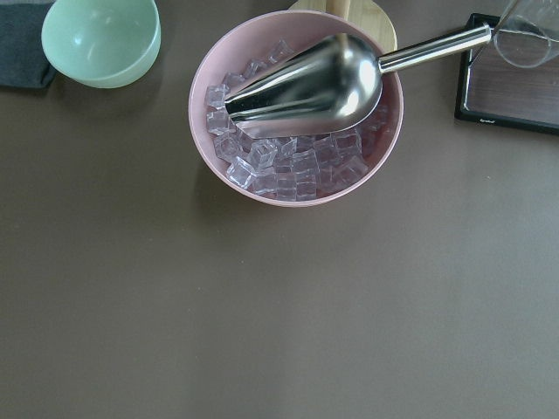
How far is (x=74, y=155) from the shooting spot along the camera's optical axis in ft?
1.562

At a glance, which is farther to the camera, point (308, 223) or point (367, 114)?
point (308, 223)

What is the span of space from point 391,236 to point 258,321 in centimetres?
16.7

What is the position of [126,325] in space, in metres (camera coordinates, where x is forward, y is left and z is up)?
(0.427, 0.163, -0.124)

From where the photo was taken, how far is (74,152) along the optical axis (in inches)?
18.77

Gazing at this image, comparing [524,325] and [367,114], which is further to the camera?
[524,325]

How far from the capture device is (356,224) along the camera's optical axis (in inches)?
17.28

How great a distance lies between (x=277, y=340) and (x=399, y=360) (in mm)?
124

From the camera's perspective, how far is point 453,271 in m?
0.422

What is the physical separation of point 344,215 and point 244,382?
0.663ft

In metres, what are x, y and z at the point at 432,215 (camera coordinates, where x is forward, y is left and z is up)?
(0.437, -0.165, -0.008)

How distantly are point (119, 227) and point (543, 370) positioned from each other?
0.464m

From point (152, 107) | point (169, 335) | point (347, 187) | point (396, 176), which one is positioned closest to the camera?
point (347, 187)

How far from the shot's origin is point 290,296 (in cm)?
42.5

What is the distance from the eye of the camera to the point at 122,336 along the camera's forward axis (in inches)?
16.69

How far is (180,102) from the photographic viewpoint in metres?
0.485

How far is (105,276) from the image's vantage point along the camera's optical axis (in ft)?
1.445

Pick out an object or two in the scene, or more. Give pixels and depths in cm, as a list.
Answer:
- metal scoop (314, 83): 36.5 cm
